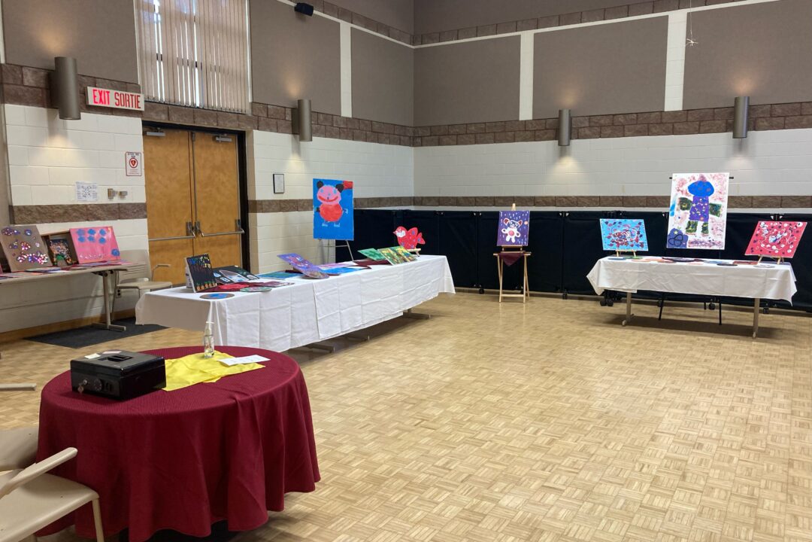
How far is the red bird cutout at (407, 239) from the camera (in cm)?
722.7
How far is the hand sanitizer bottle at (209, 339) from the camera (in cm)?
302.9
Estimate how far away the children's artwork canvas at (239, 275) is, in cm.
504.7
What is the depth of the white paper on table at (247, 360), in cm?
291.8
